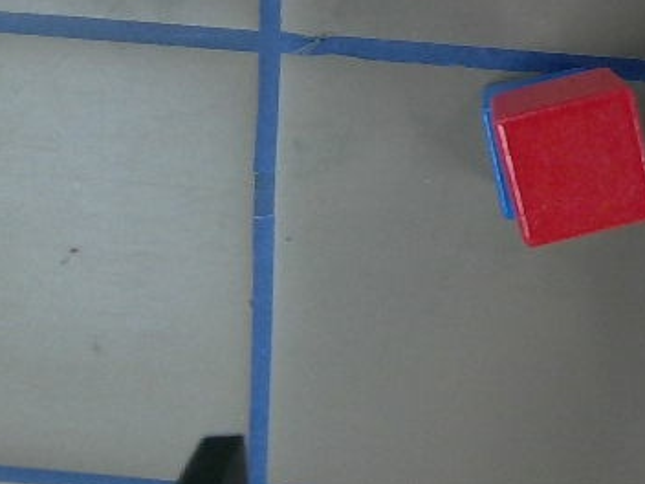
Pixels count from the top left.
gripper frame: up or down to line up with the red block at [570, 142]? up
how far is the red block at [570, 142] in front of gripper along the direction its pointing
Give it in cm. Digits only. 14.4
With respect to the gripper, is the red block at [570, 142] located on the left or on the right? right
